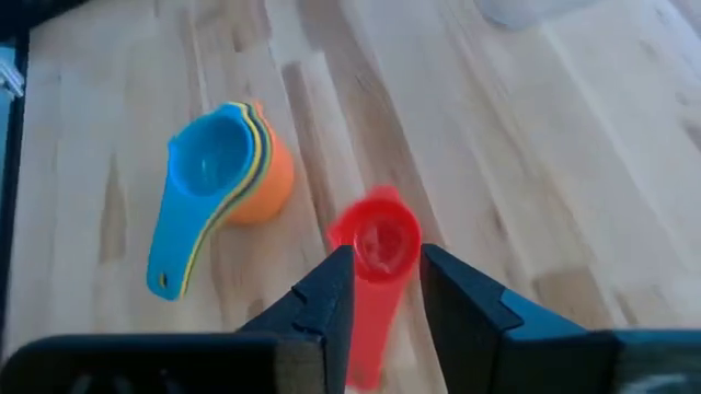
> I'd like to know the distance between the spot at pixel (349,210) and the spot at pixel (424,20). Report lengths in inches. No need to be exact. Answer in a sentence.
The 3D distance between the spot at pixel (349,210) and the spot at pixel (424,20) comes to 8 in.
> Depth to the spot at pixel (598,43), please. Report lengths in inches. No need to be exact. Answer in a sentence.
The camera is separated from the spot at pixel (598,43) by 11 in.
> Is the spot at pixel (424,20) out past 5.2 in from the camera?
yes
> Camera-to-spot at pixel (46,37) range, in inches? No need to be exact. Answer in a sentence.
The spot at pixel (46,37) is at a depth of 18 in.
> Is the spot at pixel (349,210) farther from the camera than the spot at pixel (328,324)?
yes
